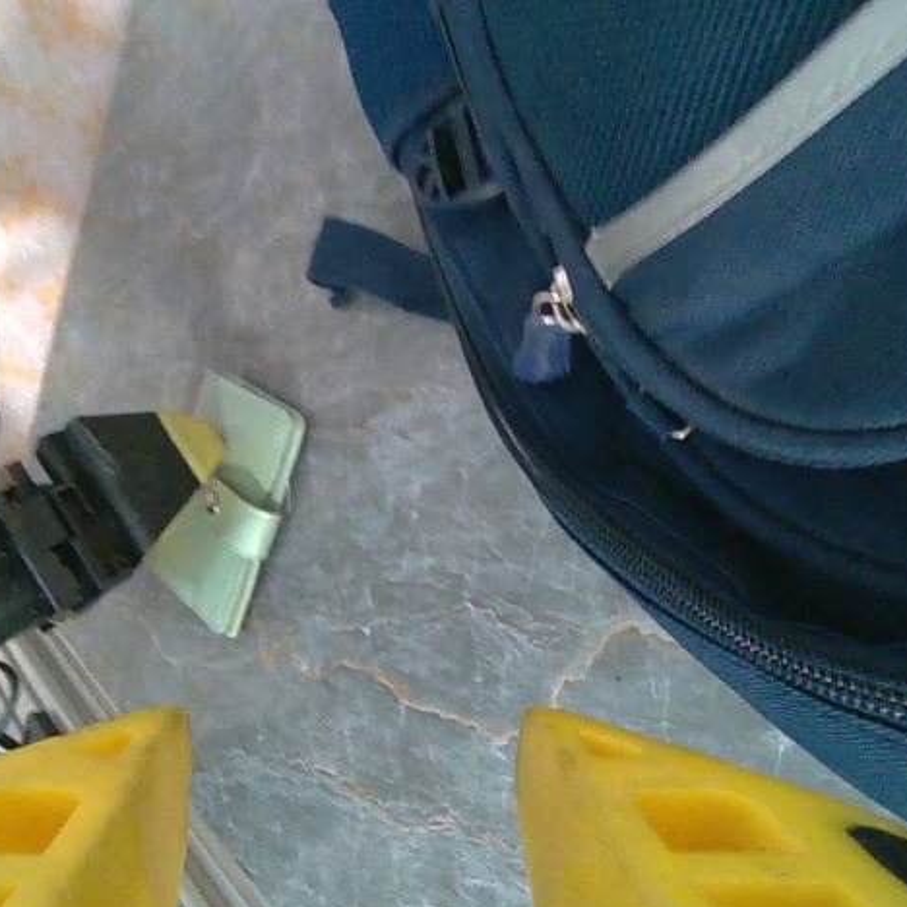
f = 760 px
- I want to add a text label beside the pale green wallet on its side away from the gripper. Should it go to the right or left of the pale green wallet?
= left
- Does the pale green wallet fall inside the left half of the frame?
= yes
